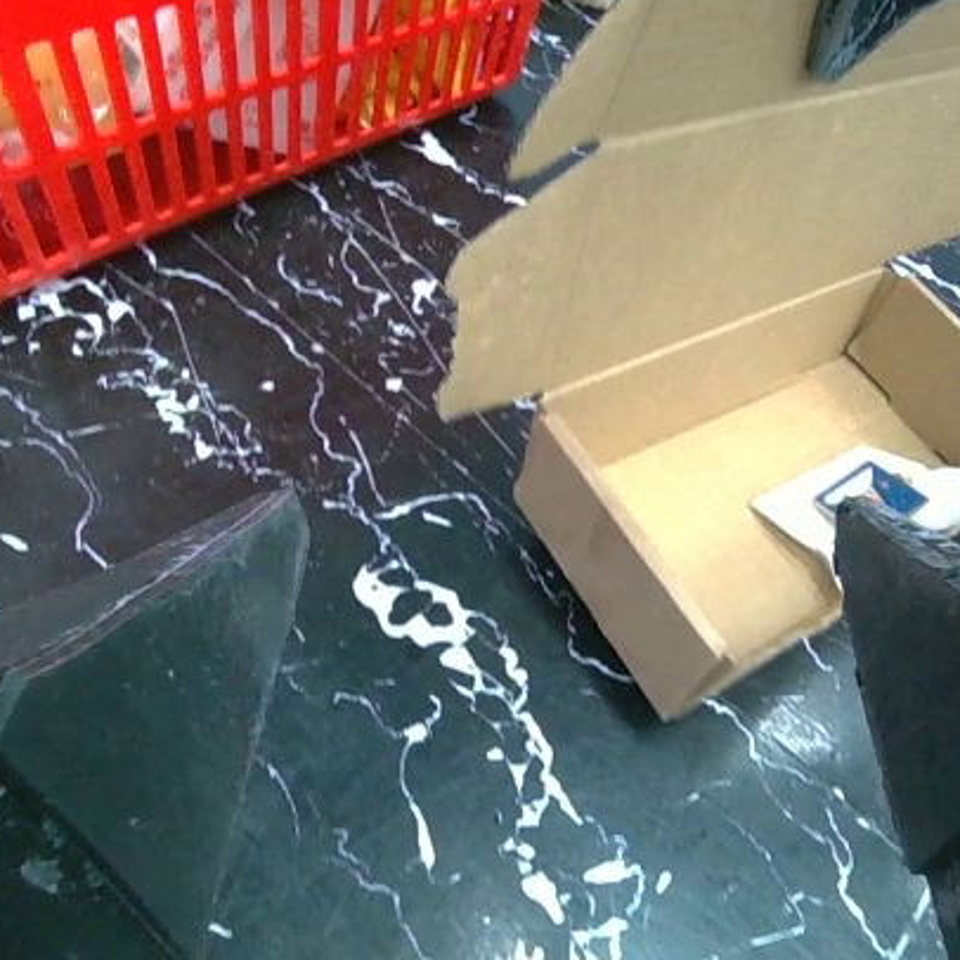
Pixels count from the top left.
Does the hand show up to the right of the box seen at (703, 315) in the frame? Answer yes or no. no
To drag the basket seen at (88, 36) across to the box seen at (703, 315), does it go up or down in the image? down
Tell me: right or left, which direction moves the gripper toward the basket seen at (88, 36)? left
